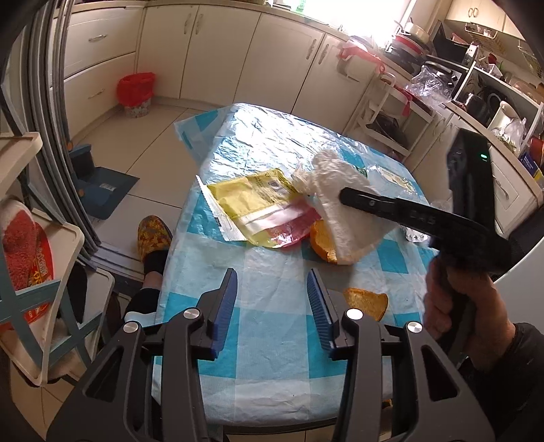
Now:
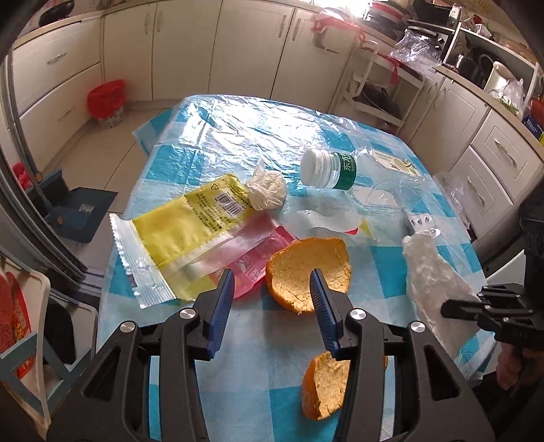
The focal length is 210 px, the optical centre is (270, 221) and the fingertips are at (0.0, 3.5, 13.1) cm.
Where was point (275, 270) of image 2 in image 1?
[318, 229]
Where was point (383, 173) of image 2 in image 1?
[385, 184]
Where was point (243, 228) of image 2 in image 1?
[289, 205]
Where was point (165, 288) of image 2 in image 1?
[238, 232]
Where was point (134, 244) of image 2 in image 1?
[213, 201]
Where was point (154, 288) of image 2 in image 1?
[231, 231]
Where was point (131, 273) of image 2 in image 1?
[216, 216]
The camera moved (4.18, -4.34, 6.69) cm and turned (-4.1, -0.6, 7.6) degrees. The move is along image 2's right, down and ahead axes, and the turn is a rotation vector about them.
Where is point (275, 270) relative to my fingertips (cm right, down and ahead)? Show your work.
Match in image 1: (318, 229)
Lens distortion: small
Corrected for the turn = (318, 229) rotated by (4.1, 0.6, -7.6) degrees = (320, 207)
Parallax in y = 207 - 270 = -63 px
Pixels from centre = 207 - 221 = -14 px
Depth = (focal length * move down - pixels from centre * move ahead) / parallax = (210 * (-4.34) - (-14) * 6.69) / (-63) = (-911.4 - (-93.66)) / (-63) = -817.74 / (-63) = 13.0 cm
Right of the camera = (x - centre x) * depth / focal length = (275 - 270) * 13.0 / 210 = 0.3 cm
Down from the camera = (y - centre y) * depth / focal length = (270 - 221) * 13.0 / 210 = 3.0 cm
Offset = (right, down, depth) - fingertips = (0.3, 3.0, 13.0) - (0.0, 3.5, 13.1) = (0.3, -0.5, -0.1) cm
Between the fingers? yes
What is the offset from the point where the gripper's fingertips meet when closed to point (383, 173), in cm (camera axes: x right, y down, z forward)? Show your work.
Match in image 1: (385, 184)
Lens distortion: too large to triangulate
Depth ≈ 19.0 cm
Right of the camera ≈ 11.6 cm
Down from the camera ≈ -4.9 cm
Offset = (right, down, depth) - fingertips = (11.6, -4.9, 19.0) - (0.0, 3.5, 13.1) = (11.6, -8.4, 5.9) cm
Between the fingers? no
